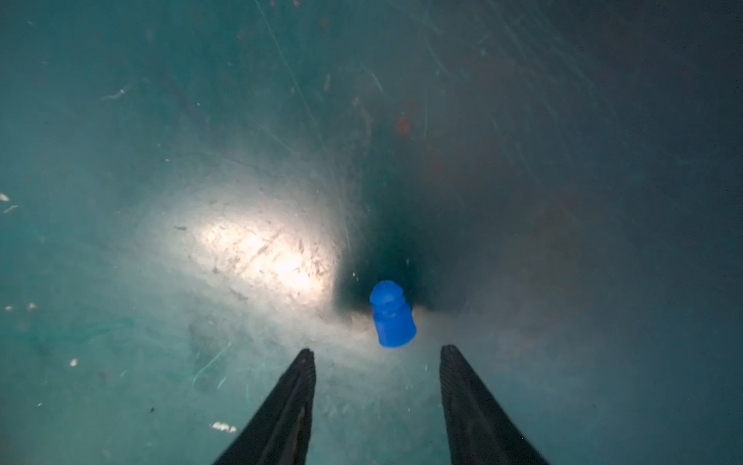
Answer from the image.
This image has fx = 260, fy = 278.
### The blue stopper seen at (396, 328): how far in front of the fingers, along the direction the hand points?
Something like 1.1 cm.

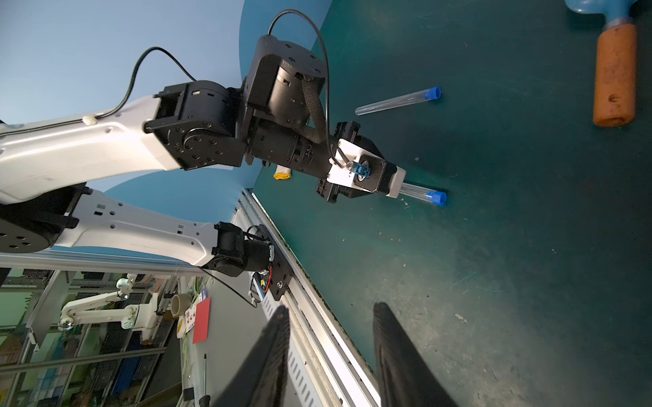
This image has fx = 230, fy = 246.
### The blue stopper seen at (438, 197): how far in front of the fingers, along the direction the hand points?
Something like 18.8 cm.

